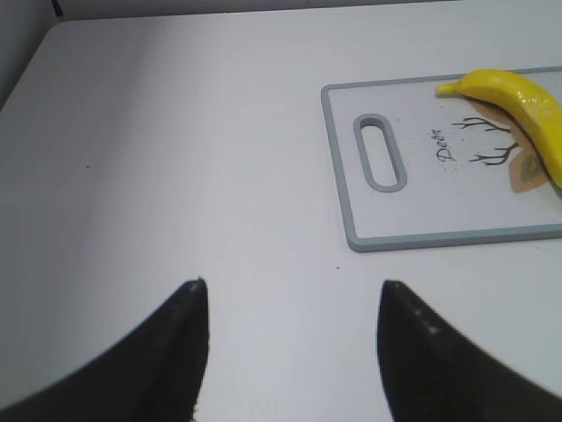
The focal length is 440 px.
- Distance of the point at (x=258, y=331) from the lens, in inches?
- about 14.4 in
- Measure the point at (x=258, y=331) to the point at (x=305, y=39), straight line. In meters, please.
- about 0.427 m
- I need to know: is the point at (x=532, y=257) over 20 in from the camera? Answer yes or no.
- no
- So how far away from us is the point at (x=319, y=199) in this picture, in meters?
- about 0.444 m
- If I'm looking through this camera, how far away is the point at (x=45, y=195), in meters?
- about 0.467 m
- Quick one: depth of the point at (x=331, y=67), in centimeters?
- about 57.6 cm
